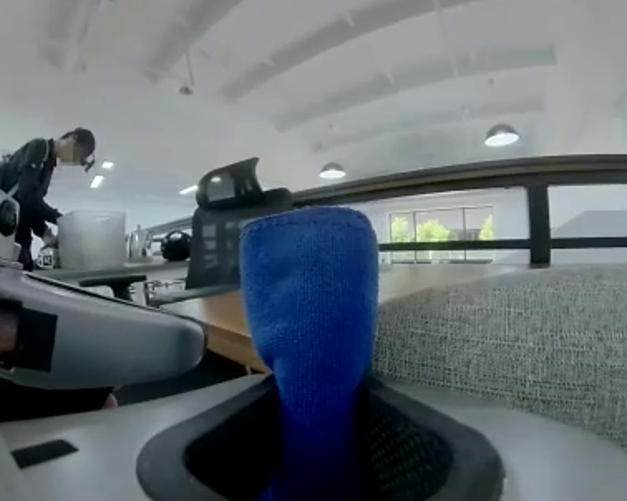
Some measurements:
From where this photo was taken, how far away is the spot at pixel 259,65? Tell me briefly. The estimated depth of the spot at pixel 259,65 from the camera is 3.25 m.
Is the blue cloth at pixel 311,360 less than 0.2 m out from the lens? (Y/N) Y.
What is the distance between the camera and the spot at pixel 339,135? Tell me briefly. The distance from the camera to the spot at pixel 339,135 is 5.15 m.
